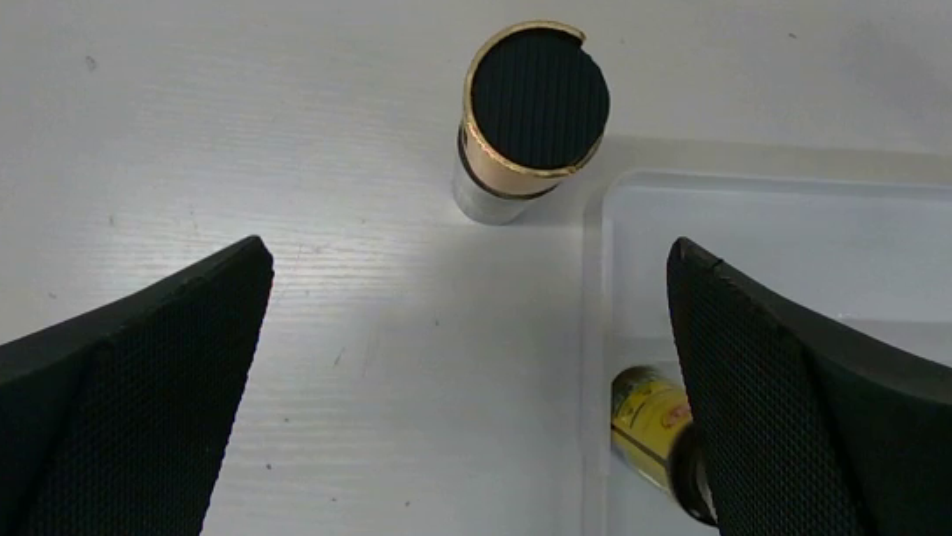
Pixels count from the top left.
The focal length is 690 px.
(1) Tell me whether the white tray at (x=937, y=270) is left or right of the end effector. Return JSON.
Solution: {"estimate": "right"}
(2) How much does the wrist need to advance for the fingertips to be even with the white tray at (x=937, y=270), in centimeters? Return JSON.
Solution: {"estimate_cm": 10.8}
